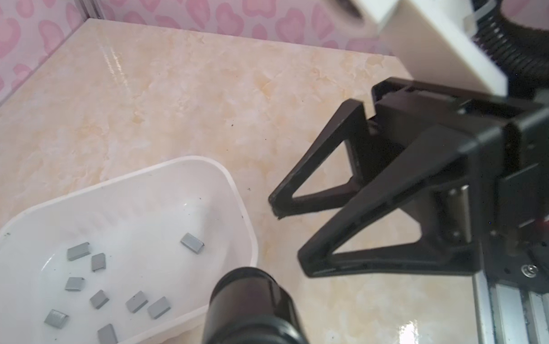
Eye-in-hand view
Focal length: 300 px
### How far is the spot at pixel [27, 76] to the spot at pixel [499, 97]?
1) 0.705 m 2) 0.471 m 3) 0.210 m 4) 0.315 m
1

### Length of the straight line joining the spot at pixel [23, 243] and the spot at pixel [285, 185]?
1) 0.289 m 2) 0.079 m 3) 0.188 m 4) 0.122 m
1

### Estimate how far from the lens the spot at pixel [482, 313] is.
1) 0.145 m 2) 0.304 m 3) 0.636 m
2

